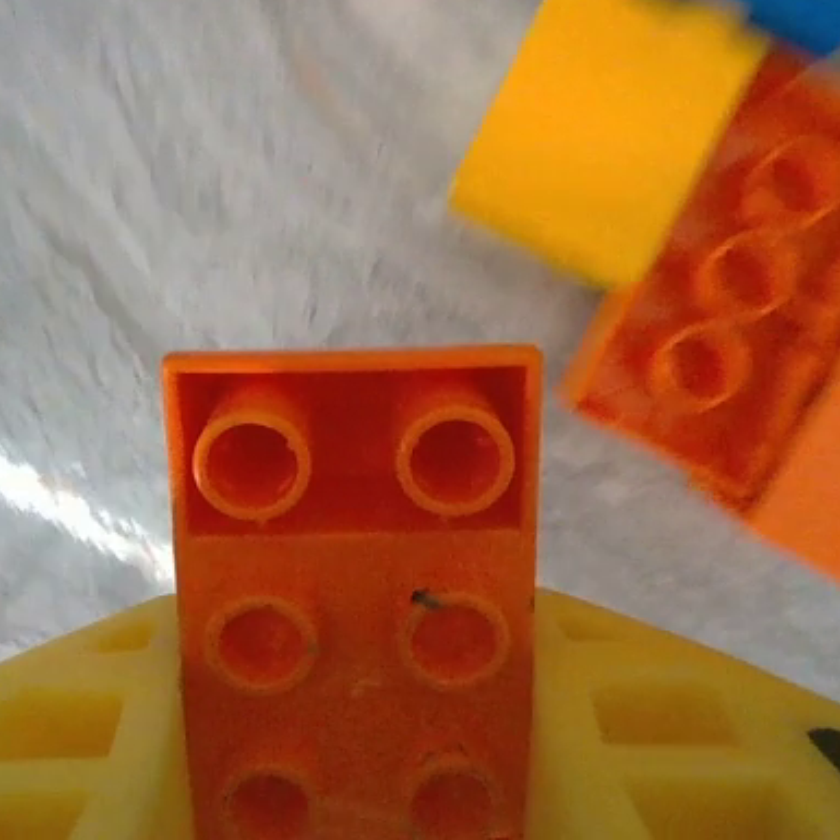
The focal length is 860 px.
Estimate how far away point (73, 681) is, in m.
0.072
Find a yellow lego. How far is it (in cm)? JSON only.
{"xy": [631, 75], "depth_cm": 12.4}
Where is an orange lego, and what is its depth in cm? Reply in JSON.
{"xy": [354, 489], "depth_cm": 7.1}
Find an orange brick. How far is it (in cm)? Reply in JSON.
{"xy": [703, 361], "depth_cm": 13.5}
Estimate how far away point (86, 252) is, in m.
0.164
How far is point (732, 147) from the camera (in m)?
0.133
